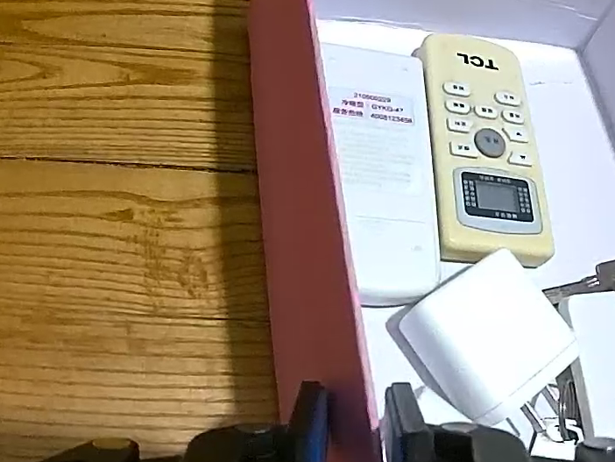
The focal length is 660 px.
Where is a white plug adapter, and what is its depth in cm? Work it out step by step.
Position in the image: (487, 344)
Opposite edges: (427, 387), (543, 296)
Span in pixels = sqrt((543 - 427)**2 + (387 - 296)**2) = 147 px
Actual span ~ 5.8 cm
Distance = focal length * actual span / span in pixels = 660 * 5.8 / 147 = 26.0 cm
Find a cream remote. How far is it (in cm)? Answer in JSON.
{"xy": [487, 147], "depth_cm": 29.1}
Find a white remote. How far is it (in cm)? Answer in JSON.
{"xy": [382, 169], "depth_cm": 27.3}
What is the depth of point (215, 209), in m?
0.27
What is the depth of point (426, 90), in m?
0.30
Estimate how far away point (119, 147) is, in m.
0.27
